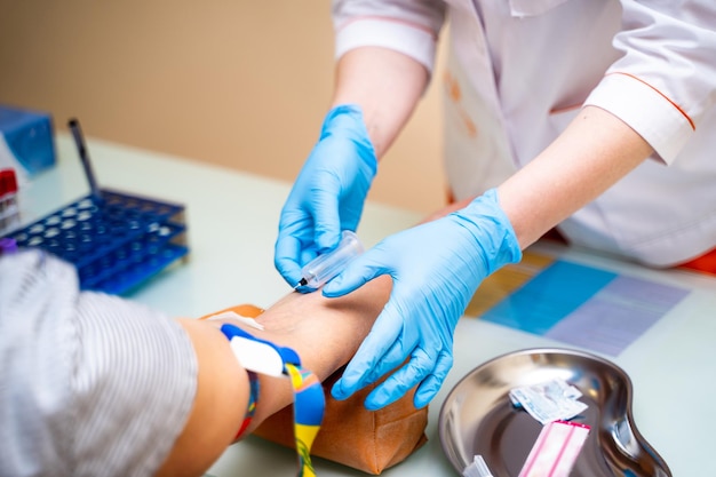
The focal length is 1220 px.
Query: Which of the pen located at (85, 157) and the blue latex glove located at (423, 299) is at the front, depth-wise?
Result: the blue latex glove
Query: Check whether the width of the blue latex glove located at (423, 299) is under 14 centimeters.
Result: yep
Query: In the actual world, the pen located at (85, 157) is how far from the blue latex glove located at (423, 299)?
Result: around 51.6 centimeters
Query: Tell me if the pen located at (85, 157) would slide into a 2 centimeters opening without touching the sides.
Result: yep
